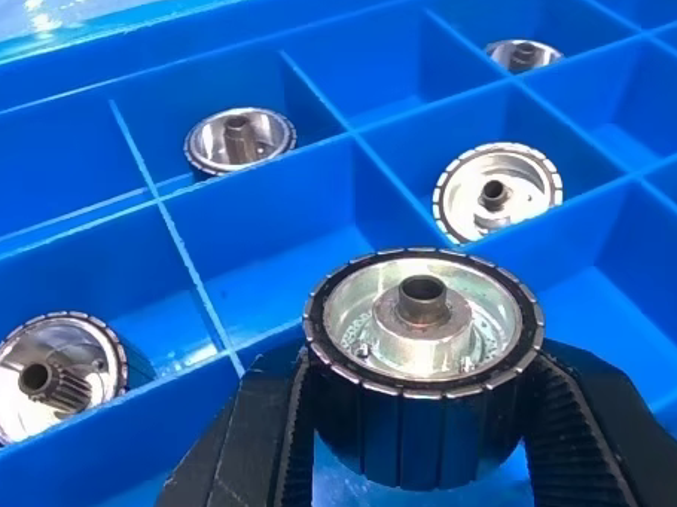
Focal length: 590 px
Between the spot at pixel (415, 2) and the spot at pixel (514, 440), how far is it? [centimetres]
About 15.3 centimetres apart.
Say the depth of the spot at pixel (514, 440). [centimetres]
About 8.7 centimetres from the camera.
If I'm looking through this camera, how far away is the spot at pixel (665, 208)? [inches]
Approximately 5.7 inches.
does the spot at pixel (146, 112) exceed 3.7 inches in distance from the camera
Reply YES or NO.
YES
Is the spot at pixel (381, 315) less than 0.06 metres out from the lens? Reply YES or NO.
NO
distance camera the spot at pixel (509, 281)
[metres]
Roughly 0.099 metres from the viewpoint.
